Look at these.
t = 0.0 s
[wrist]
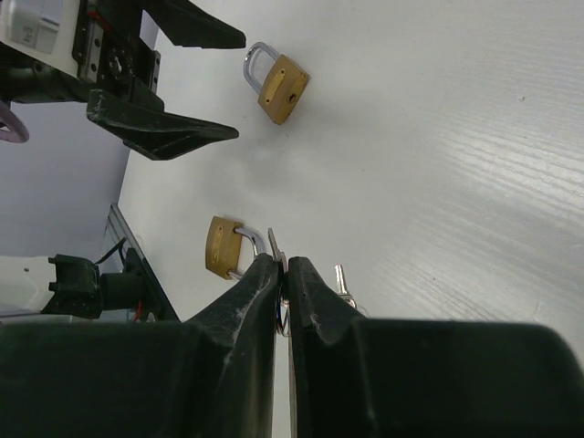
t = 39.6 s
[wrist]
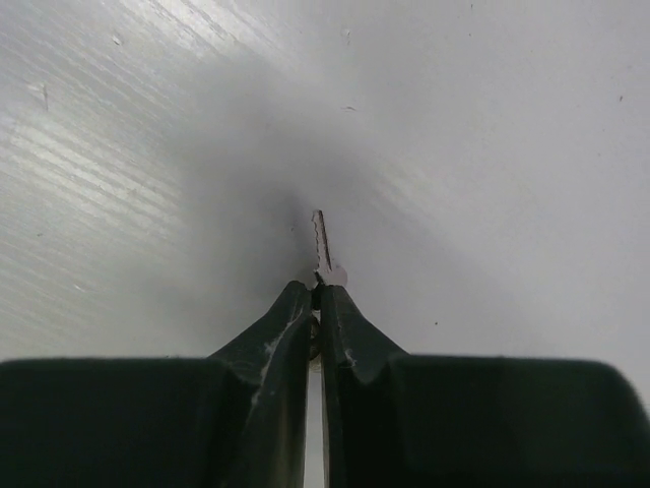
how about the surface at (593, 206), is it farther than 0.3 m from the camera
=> no
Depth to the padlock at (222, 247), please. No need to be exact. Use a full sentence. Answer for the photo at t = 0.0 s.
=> Relative to the camera, the padlock at (222, 247) sits at a depth of 0.41 m.
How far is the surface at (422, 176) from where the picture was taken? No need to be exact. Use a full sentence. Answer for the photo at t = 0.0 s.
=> The surface at (422, 176) appears at a camera distance of 0.25 m.
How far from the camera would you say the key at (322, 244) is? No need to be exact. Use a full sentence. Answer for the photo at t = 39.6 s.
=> The key at (322, 244) is at a depth of 0.15 m.
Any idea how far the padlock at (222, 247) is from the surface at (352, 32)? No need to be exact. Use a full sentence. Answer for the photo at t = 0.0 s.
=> The estimated distance from the surface at (352, 32) to the padlock at (222, 247) is 0.25 m.
